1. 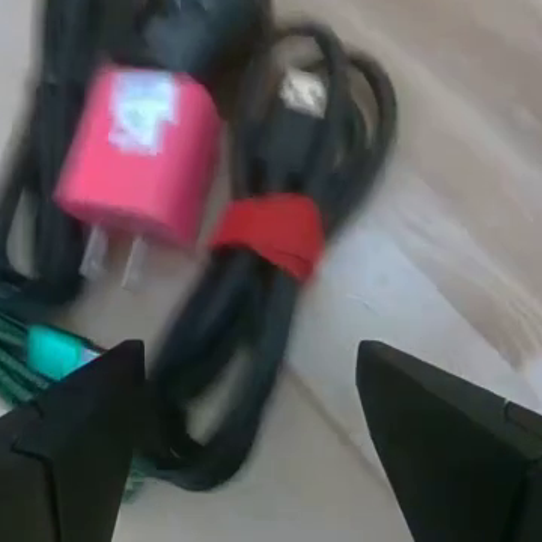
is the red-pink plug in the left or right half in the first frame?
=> left
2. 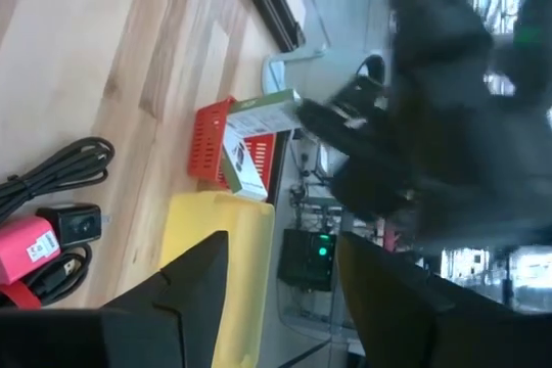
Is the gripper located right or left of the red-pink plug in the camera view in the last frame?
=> right
